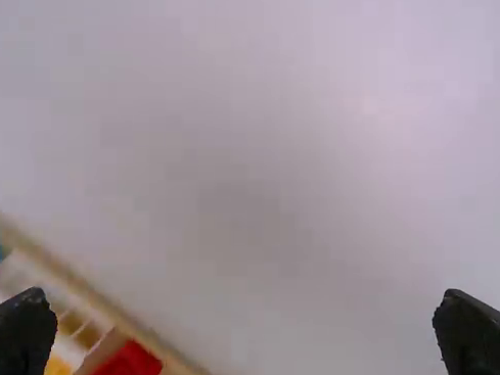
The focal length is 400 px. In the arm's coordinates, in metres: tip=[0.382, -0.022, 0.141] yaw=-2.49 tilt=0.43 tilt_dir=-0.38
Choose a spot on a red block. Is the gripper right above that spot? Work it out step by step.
Red block: at (132, 370)
Where the gripper would land: (302, 198)
Gap right in the image ~ -0.113 m
Gap up in the image ~ -0.119 m
Image right, in the arm's axes = (cos(yaw), sin(yaw)) = (cos(-2.49), sin(-2.49)) = (-0.795, -0.606)
Image up, in the arm's axes = (-sin(yaw), cos(yaw)) = (0.606, -0.795)
Move = gap right * image right + gap up * image up = -0.113 * (-0.795, -0.606) + (-0.119) * (0.606, -0.795) = (0.018, 0.163) m
Goal = tip + move = (0.382, -0.022) + (0.018, 0.163) = (0.400, 0.141) m
Distance to move = sqrt(0.018**2 + 0.163**2) = 0.164 m
Lined up (within 0.02 m)? 0.164 >= 0.02, so no
